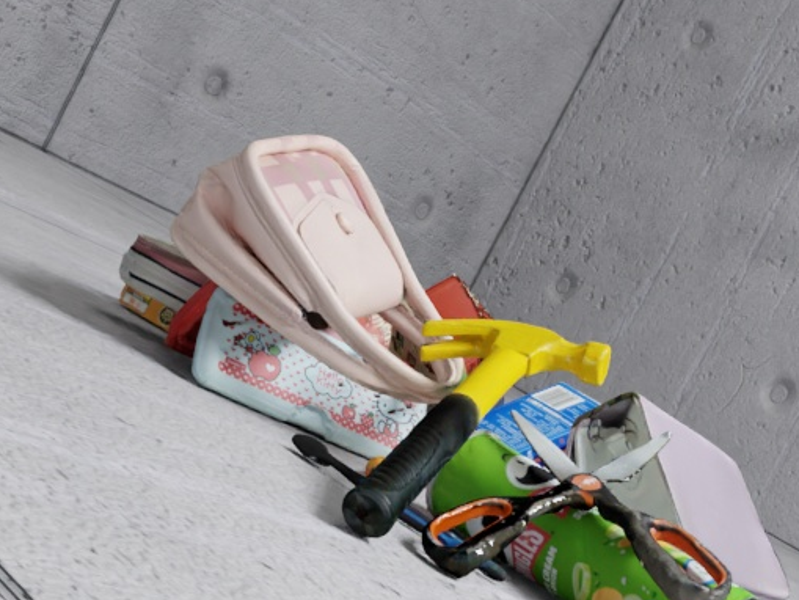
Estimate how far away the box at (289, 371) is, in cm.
109.4
